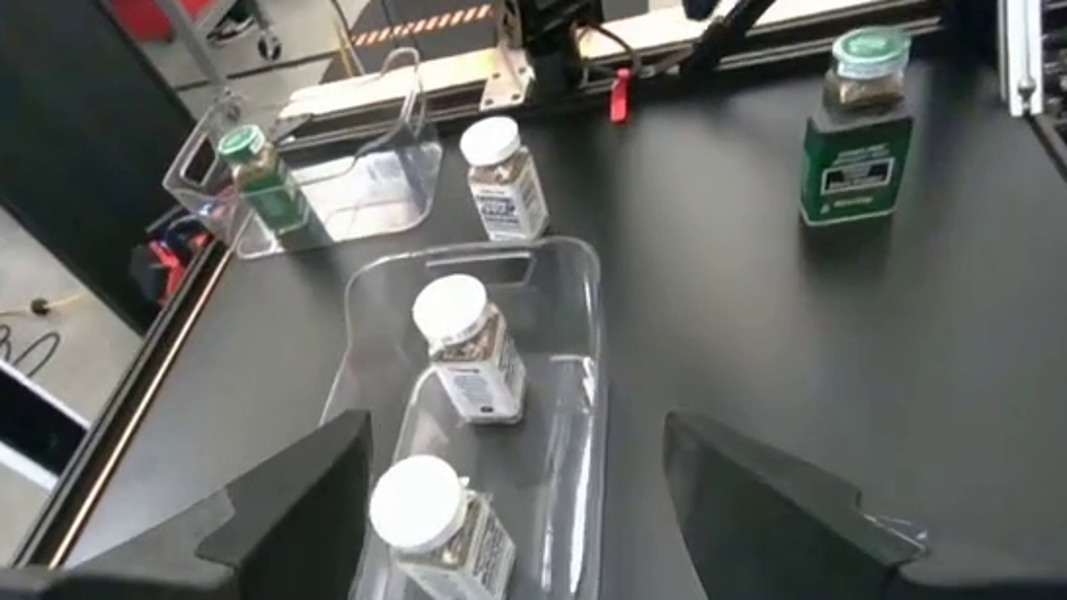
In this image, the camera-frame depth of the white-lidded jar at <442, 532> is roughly 29 centimeters.
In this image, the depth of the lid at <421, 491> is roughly 30 centimeters.
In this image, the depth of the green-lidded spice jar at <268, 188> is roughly 61 centimeters.
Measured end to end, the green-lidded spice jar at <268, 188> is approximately 11 centimeters.
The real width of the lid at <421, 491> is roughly 5 centimeters.
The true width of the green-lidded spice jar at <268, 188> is 5 centimeters.
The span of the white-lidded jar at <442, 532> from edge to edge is 5 centimeters.
